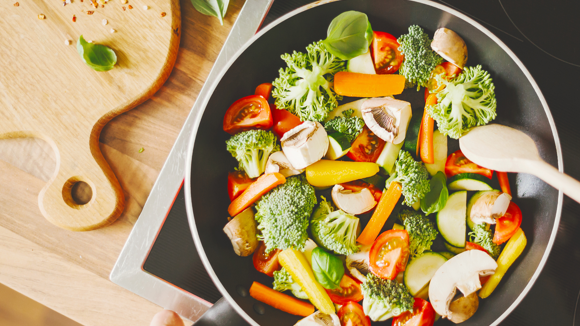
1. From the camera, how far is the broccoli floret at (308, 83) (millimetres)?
333 millimetres
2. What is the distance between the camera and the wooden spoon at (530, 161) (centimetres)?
31.1 centimetres
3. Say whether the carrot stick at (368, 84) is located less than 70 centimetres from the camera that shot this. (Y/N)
Y
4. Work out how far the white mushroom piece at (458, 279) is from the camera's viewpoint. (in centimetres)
33.6 centimetres
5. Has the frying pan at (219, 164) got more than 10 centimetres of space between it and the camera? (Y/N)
Y
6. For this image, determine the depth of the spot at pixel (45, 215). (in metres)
0.348 metres
